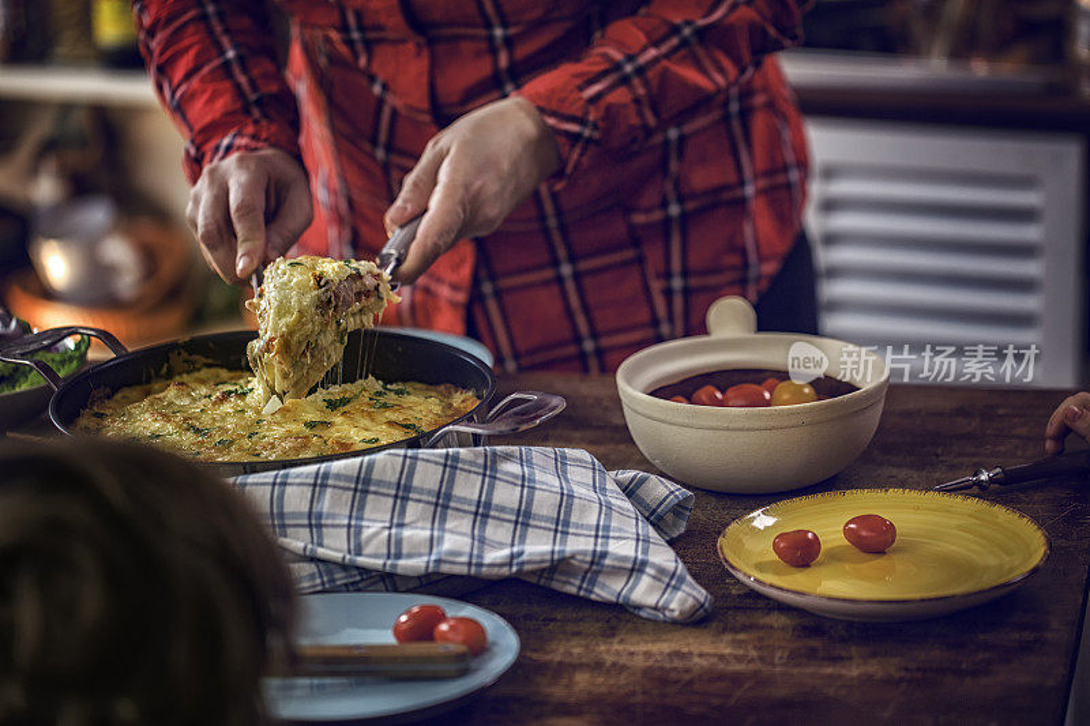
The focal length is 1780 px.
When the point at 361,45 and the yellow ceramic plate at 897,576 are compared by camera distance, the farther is the point at 361,45.
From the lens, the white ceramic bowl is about 1228 mm away.
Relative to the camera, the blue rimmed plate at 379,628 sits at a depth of 1052 mm.
